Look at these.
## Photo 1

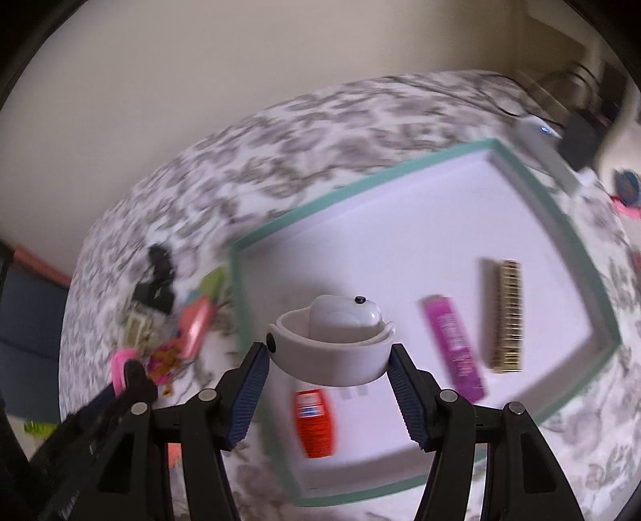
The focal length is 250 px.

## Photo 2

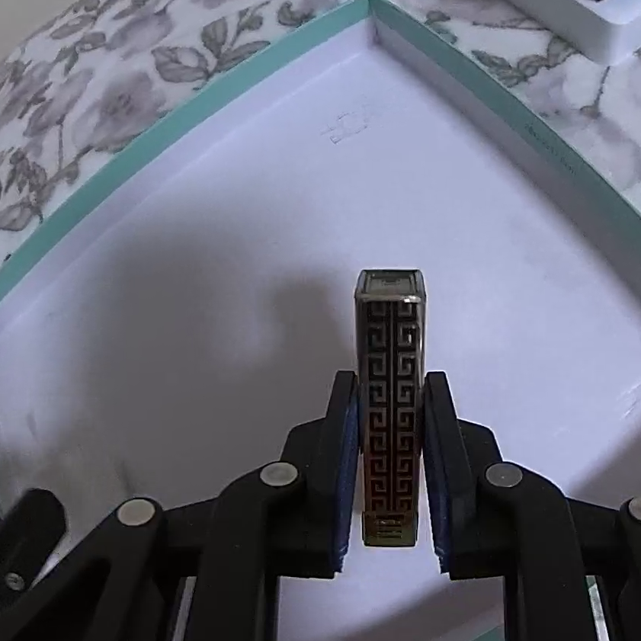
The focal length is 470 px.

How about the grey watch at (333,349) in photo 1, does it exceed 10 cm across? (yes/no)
No.
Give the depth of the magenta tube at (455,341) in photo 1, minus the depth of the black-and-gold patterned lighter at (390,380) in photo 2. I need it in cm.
4.1 cm.
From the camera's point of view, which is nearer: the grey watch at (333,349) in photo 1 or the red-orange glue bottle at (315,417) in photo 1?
The grey watch.
